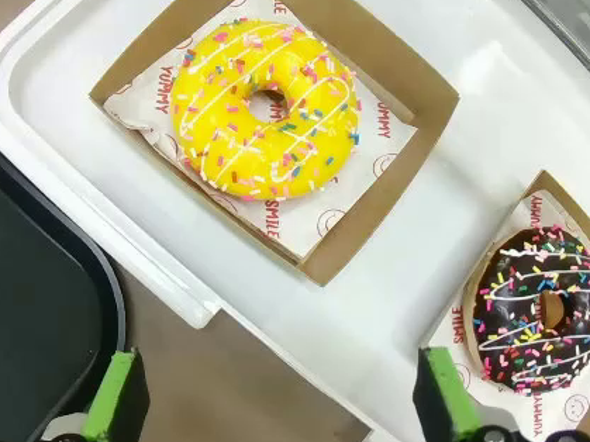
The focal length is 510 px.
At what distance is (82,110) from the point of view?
239mm

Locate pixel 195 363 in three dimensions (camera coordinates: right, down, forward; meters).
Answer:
(-0.049, 0.072, 0.245)

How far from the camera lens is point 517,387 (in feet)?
0.791

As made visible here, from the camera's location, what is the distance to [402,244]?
27.1 centimetres

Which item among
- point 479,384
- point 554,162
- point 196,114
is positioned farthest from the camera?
point 554,162

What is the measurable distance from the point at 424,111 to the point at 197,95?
121 mm

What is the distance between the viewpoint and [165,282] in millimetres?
222

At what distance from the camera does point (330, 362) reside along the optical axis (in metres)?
0.246

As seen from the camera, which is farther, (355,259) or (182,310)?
(355,259)

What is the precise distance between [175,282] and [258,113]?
3.65 inches

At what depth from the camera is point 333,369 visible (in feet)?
0.809

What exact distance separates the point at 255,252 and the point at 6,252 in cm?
12.9

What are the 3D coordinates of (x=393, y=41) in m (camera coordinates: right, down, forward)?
(0.053, -0.093, 0.252)

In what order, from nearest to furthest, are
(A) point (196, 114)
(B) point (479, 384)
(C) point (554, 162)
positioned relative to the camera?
(A) point (196, 114) → (B) point (479, 384) → (C) point (554, 162)

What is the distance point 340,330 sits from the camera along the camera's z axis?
0.254 m

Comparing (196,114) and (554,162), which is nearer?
(196,114)

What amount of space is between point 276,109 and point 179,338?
0.125m

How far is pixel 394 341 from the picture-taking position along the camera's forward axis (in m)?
0.261

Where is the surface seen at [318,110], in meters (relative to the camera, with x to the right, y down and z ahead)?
(0.011, -0.051, 0.232)

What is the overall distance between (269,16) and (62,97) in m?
0.121

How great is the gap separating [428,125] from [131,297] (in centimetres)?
17.7

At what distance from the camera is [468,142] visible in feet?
0.951

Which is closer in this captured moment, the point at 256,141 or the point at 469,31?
the point at 256,141
